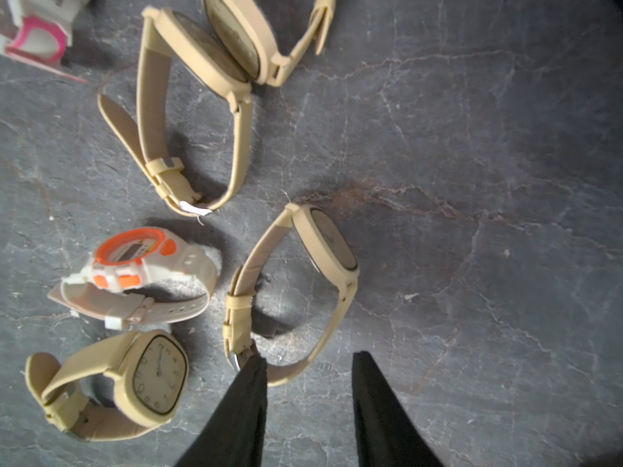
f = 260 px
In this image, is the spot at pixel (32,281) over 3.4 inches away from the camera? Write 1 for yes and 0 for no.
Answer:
1
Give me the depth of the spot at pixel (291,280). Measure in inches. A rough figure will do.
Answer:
5 inches
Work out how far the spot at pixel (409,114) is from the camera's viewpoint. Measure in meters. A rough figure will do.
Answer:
0.11 meters
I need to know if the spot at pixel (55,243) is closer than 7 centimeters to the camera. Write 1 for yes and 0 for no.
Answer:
0
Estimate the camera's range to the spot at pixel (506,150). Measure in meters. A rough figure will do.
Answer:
0.12 meters
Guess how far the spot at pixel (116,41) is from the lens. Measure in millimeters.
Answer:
113 millimeters
